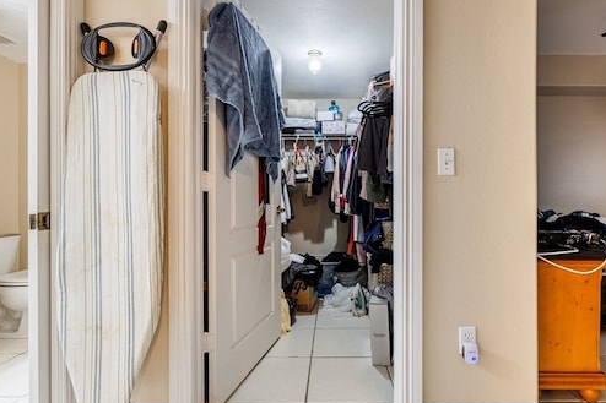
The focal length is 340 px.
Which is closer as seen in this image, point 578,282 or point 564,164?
point 578,282

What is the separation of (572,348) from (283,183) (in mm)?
2523

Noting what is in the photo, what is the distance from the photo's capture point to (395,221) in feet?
4.84

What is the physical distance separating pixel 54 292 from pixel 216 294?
0.62m

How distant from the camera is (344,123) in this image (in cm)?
392

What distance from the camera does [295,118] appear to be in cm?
398

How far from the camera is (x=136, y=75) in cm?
142

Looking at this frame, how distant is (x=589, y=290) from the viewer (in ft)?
5.06

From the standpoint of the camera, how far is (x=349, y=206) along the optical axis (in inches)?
124

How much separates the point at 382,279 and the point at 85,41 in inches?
81.9

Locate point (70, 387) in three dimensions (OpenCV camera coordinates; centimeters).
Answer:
(-92, 74, 145)

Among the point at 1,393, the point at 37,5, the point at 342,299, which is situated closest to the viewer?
the point at 37,5

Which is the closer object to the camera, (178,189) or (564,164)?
(178,189)

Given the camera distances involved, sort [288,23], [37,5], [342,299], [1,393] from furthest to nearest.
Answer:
1. [342,299]
2. [288,23]
3. [1,393]
4. [37,5]

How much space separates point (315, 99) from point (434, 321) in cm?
365

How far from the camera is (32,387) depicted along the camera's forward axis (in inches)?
55.5

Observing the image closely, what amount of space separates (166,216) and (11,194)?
2.84 meters

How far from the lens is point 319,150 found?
13.1 ft

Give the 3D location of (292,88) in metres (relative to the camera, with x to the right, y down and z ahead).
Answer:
(-0.11, -1.39, 4.25)

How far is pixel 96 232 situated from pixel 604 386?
7.84ft

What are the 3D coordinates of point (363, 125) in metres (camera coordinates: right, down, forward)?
(0.41, -0.51, 2.27)

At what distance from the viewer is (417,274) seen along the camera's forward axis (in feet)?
4.61

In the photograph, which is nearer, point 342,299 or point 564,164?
point 342,299
